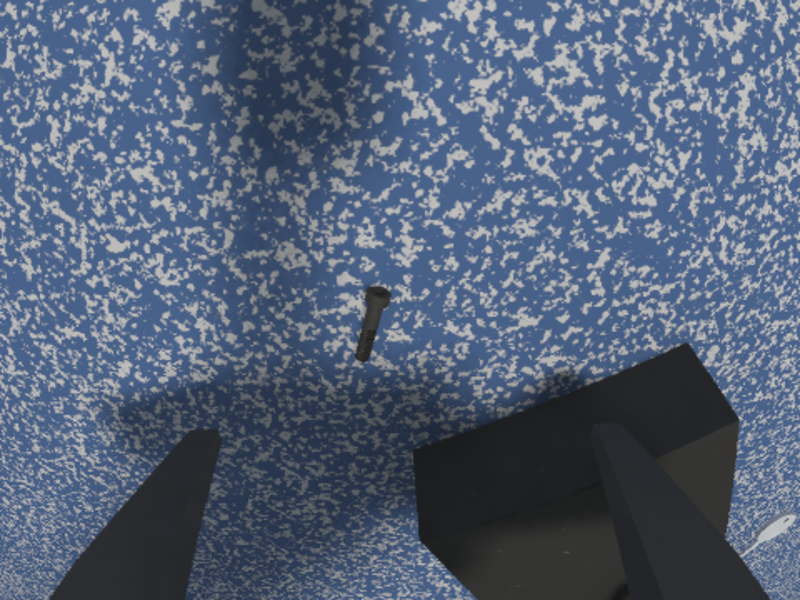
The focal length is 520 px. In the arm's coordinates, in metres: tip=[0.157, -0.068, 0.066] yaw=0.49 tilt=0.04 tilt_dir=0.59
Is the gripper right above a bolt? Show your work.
Bolt: at (370, 320)
Going straight down, the gripper lands at: (401, 367)
Error right in the image ≈ -0.008 m
Error up in the image ≈ 0.020 m
Image right, in the arm's axes = (cos(yaw), sin(yaw)) = (cos(0.49), sin(0.49)) = (0.882, 0.471)
Image up, in the arm's axes = (-sin(yaw), cos(yaw)) = (-0.471, 0.882)
Move = error right * image right + error up * image up = -0.008 * (0.882, 0.471) + 0.020 * (-0.471, 0.882) = (-0.016, 0.014) m
Target = tip + move = (0.157, -0.068) + (-0.016, 0.014) = (0.141, -0.054) m
Length of the move = sqrt((-0.016)^2 + 0.014^2) = 0.021 m
Lined up (within 0.02 m)? 0.021 >= 0.02, so no
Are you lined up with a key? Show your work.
Key: at (770, 529)
Going straight down, the gripper lands at: (401, 367)
Error right in the image ≈ 0.211 m
Error up in the image ≈ -0.141 m
Image right, in the arm's axes = (cos(yaw), sin(yaw)) = (cos(0.49), sin(0.49)) = (0.882, 0.471)
Image up, in the arm's axes = (-sin(yaw), cos(yaw)) = (-0.471, 0.882)
Move = error right * image right + error up * image up = 0.211 * (0.882, 0.471) + (-0.141) * (-0.471, 0.882) = (0.253, -0.025) m
Target = tip + move = (0.157, -0.068) + (0.253, -0.025) = (0.410, -0.093) m
Length of the move = sqrt(0.253^2 + (-0.025)^2) = 0.254 m
Lined up (within 0.02 m)? 0.254 >= 0.02, so no
